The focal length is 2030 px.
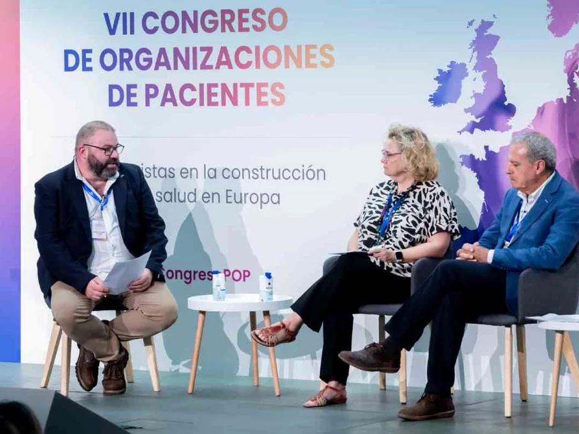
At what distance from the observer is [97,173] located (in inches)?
429

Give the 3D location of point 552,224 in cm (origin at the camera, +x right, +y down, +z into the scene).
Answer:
(125, 4, 962)

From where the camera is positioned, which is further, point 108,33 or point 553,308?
point 108,33

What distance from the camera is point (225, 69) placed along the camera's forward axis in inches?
473

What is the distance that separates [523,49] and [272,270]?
2.14m

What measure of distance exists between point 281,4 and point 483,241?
7.27ft

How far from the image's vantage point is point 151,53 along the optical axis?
1228 centimetres

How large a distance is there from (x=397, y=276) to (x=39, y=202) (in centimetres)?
196

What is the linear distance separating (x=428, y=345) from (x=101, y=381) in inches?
74.3

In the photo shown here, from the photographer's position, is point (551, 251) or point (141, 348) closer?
point (551, 251)

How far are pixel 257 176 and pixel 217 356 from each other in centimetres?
113

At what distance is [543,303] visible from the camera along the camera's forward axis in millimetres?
9512

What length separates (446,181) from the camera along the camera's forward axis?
11.1 metres

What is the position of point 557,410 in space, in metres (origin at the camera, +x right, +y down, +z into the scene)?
(1.31, 0.95, 9.94)

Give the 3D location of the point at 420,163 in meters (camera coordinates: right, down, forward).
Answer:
(0.68, -0.28, 10.57)

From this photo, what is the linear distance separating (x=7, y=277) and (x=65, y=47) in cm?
152

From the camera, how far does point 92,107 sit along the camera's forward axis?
12521 mm

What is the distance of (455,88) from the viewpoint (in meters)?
11.0

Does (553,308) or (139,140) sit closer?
(553,308)

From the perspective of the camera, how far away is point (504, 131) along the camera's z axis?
10.8 metres

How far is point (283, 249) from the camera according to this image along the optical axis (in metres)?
11.8
